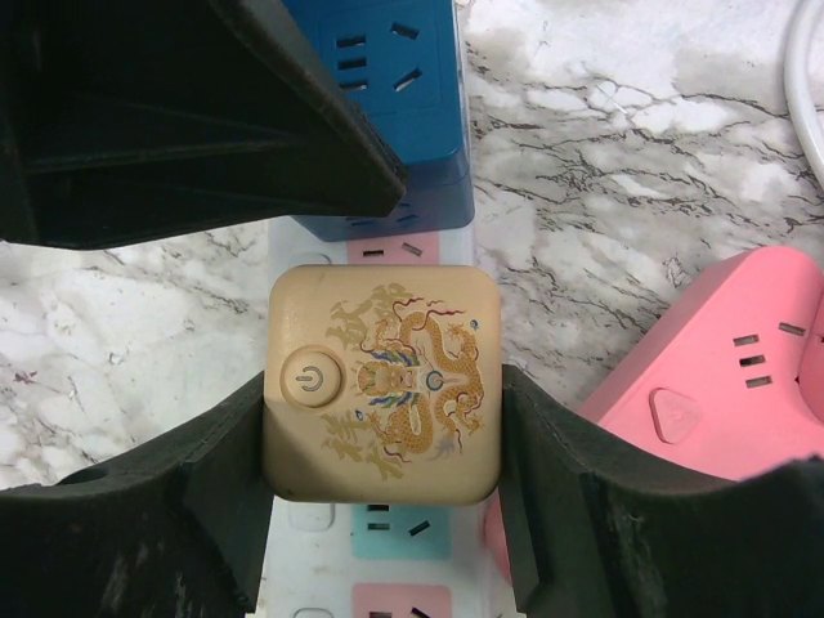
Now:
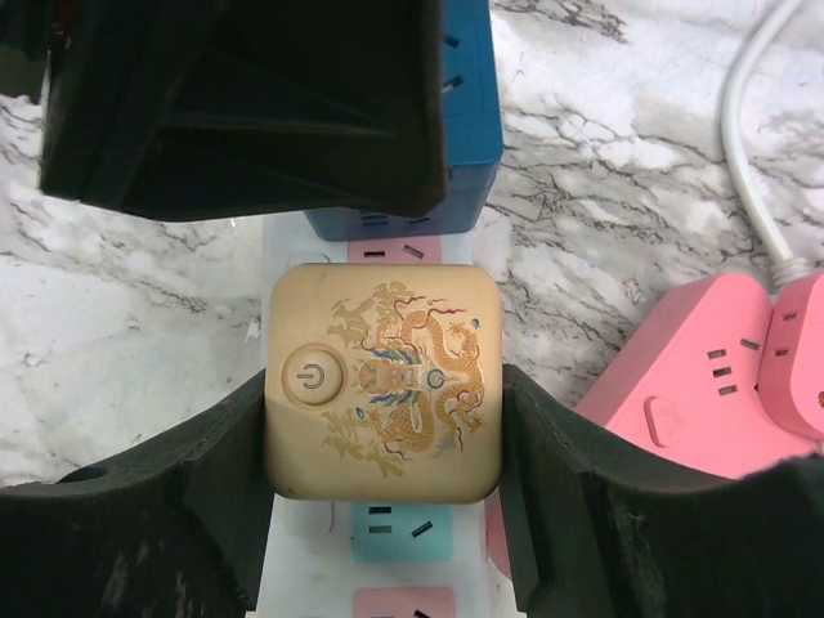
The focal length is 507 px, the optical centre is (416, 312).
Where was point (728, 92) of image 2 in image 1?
[798, 27]
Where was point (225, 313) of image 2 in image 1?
[264, 313]
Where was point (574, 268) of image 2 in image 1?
[606, 250]
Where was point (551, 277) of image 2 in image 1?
[580, 262]
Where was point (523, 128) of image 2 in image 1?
[547, 103]
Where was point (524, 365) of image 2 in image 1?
[550, 356]
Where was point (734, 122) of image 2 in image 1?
[799, 65]
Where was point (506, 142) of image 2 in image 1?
[529, 121]
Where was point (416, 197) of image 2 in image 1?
[371, 198]
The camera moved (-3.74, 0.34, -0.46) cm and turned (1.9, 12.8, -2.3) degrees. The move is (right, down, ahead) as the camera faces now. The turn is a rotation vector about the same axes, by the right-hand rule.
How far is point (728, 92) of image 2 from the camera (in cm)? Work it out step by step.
Same point in image 1: (798, 27)
Lens distortion: small
With the camera's turn undone = (798, 27) rotated by (-1.9, -12.8, 2.3) degrees = (648, 94)
Parallax in x = 648 - 728 = -80 px
Pixels from centre = 648 - 416 = 232 px
Depth = (focal length · move right - pixels from centre · move ahead) / parallax = (507 · (-3.74) - 232 · (-0.46)) / (-80) = (-1896.18 - (-106.72)) / (-80) = -1789.46 / (-80) = 22.4 cm
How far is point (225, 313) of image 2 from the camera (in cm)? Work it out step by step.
Same point in image 1: (264, 313)
Lens distortion: small
With the camera's turn undone = (264, 313) rotated by (-1.9, -12.8, 2.3) degrees = (129, 322)
Parallax in x = 129 - 225 = -96 px
Pixels from centre = 129 - 416 = -287 px
Depth = (focal length · move right - pixels from centre · move ahead) / parallax = (507 · (-3.74) - (-287) · (-0.46)) / (-96) = (-1896.18 - 132.02) / (-96) = -2028.2 / (-96) = 21.1 cm
